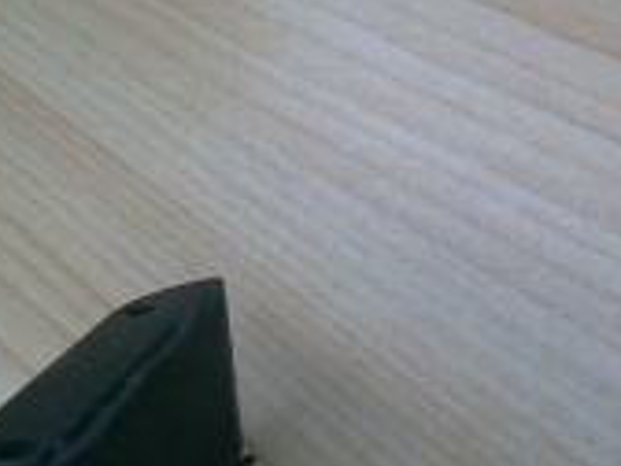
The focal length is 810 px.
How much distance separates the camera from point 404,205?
117mm

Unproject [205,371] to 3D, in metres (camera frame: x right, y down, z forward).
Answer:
(-0.010, 0.014, 0.082)

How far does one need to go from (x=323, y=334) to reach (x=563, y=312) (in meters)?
0.03

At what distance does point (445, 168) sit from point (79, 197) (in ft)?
0.18

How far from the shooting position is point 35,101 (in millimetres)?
140

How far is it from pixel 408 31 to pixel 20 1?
67 millimetres

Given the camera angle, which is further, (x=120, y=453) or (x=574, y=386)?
(x=574, y=386)

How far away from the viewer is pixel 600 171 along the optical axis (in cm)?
11.3

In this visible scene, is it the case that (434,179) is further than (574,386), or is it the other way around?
(434,179)

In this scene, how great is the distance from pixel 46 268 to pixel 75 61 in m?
0.04

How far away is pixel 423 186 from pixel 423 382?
0.099 feet

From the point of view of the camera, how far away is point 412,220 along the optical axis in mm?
115

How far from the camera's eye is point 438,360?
4.09 inches

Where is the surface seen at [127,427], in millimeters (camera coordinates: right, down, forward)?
(-14, 15, 68)

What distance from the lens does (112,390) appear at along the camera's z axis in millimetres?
68

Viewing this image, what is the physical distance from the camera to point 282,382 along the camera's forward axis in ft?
0.35

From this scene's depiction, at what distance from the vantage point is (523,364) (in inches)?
3.98

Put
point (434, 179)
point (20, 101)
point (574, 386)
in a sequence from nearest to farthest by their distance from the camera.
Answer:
point (574, 386) → point (434, 179) → point (20, 101)

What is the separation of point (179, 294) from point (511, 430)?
0.142 ft

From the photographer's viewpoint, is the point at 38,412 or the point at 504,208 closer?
the point at 38,412

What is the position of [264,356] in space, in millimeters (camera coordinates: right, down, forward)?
(-5, 16, 109)

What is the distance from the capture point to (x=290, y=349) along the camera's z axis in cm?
10.9

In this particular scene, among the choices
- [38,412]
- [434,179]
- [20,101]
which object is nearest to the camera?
[38,412]
